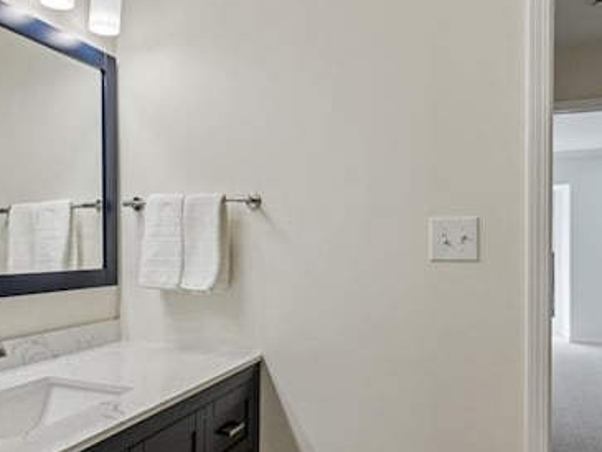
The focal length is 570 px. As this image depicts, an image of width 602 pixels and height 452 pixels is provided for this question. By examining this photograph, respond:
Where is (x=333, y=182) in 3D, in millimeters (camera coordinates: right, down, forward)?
(91, -130, 1741)

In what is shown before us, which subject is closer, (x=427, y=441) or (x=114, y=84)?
(x=427, y=441)

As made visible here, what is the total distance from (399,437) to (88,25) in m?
1.62

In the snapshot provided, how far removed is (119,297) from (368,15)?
123cm

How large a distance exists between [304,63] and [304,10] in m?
0.16

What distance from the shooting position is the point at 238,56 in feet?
6.05

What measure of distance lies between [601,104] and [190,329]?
8.93 feet

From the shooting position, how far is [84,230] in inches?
71.9

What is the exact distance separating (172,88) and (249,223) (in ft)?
1.79

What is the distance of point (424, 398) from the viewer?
1665 mm

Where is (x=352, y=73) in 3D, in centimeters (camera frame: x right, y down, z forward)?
(14, -45, 173)

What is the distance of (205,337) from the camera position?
1872 mm

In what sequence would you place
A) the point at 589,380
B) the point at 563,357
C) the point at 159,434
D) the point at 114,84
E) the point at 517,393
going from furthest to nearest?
the point at 563,357 > the point at 589,380 > the point at 114,84 > the point at 517,393 > the point at 159,434

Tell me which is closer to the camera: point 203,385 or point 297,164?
point 203,385

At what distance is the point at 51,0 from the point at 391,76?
102 cm

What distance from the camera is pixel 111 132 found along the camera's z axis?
195cm

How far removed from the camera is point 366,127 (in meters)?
1.71

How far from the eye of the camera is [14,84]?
158 centimetres

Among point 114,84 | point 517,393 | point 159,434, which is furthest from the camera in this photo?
point 114,84

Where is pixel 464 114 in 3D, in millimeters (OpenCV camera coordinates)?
(432, -302, 1641)

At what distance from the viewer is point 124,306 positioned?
197 cm

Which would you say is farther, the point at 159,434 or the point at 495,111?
the point at 495,111

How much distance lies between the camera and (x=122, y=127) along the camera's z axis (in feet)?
6.47
